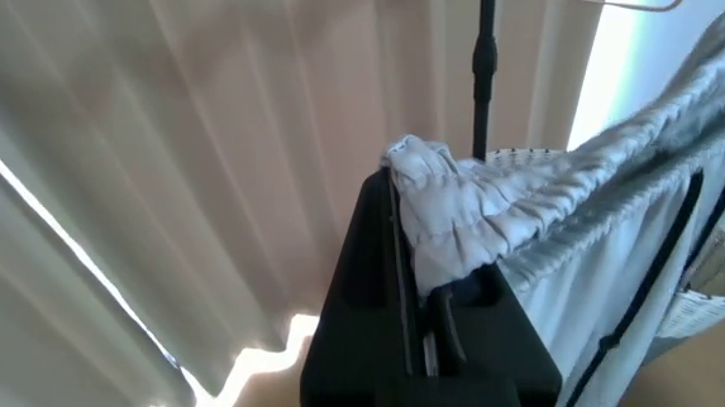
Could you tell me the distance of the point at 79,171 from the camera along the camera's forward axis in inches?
24.29

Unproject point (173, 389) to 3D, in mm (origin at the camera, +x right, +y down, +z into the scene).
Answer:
(-429, 426, 934)

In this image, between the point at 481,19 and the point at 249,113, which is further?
the point at 249,113

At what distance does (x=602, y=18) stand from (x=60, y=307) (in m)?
1.439

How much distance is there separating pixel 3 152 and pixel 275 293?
59.2 centimetres

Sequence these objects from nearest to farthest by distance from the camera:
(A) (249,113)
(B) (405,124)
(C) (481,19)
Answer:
(C) (481,19) → (A) (249,113) → (B) (405,124)

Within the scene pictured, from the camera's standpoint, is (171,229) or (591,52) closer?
(171,229)

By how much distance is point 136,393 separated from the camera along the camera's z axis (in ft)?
3.043

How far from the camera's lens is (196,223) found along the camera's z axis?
29.61 inches

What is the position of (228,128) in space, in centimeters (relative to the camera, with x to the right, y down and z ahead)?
(-23.2, -13.1, 71.2)

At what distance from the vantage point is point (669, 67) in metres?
1.032

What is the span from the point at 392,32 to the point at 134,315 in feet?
2.391

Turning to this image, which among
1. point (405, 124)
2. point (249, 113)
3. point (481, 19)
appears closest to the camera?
point (481, 19)

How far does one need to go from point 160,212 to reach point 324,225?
1.140 feet

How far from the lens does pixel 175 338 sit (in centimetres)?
86.4

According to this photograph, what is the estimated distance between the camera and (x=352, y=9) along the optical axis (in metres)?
0.705

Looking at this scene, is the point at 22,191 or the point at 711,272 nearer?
the point at 22,191

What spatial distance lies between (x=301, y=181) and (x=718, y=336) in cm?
110.5

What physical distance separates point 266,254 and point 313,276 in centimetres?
14.2

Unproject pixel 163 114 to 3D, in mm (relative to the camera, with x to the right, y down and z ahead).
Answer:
(-303, -136, 627)

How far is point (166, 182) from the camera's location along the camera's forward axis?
687 millimetres

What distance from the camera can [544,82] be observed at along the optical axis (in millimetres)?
1120

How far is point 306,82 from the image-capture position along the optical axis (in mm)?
750
